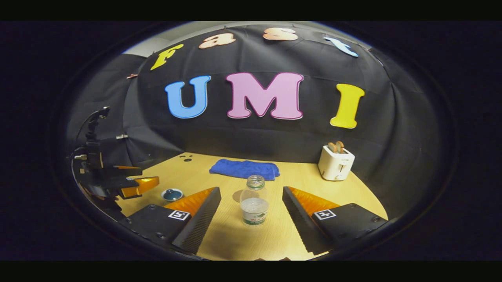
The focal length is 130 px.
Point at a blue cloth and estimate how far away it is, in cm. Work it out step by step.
Location: (241, 169)
Edge pixels: (212, 166), (279, 172)
Size in pixels = √((279 − 212)² + (172 − 166)²) = 67 px
True size ≈ 35.6 cm
Distance from the camera = focal length × true size / size in pixels = 130 × 35.6 / 67 = 69.1 cm
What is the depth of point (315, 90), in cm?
50.9
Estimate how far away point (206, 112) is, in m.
0.69
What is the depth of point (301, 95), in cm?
54.2
